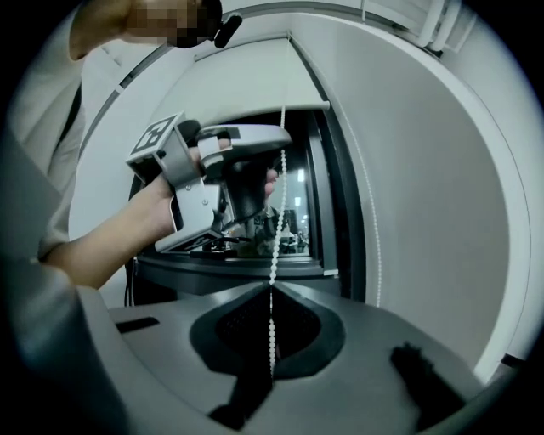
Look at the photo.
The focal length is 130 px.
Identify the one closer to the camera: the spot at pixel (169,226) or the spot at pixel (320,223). the spot at pixel (169,226)
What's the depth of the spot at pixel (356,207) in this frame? That's 235 mm.
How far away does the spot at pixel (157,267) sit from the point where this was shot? Around 359 mm.
